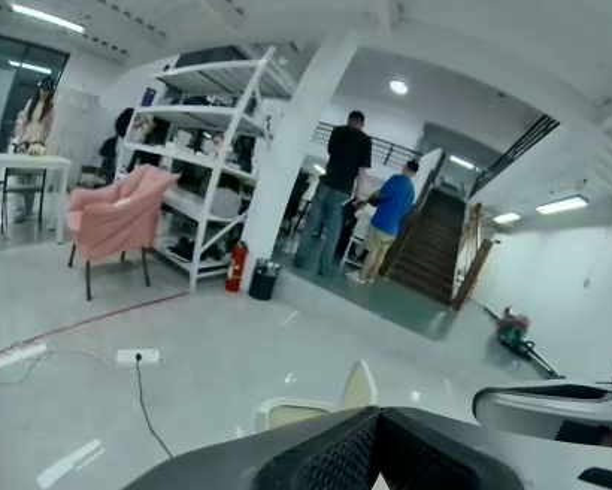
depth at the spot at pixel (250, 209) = 2116 millimeters
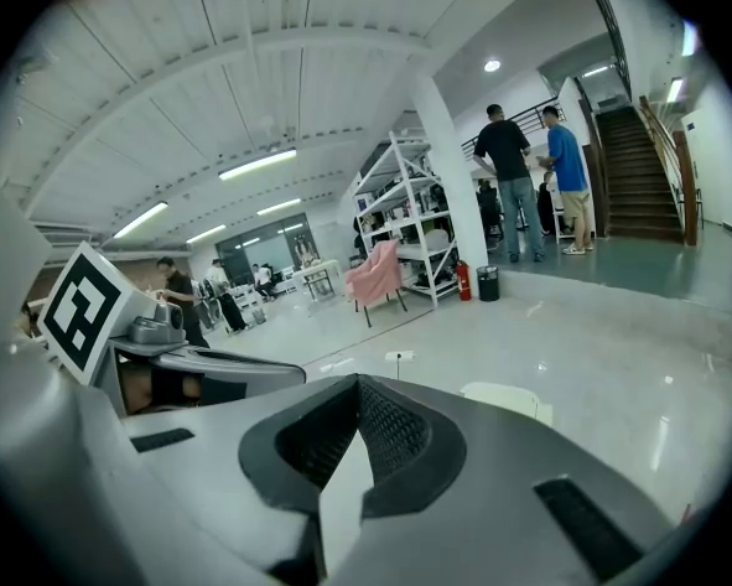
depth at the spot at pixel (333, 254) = 5204 millimeters
